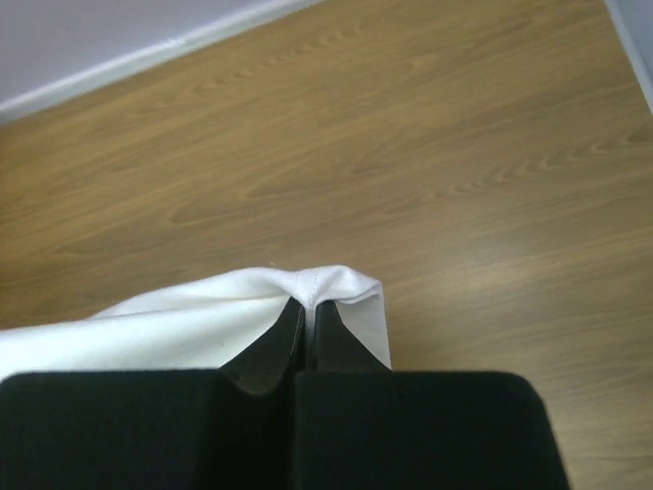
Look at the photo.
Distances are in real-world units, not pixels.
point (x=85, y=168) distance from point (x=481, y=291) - 0.551 m.
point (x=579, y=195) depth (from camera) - 0.399 m.
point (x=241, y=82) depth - 0.526 m.
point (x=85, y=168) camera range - 0.566 m.
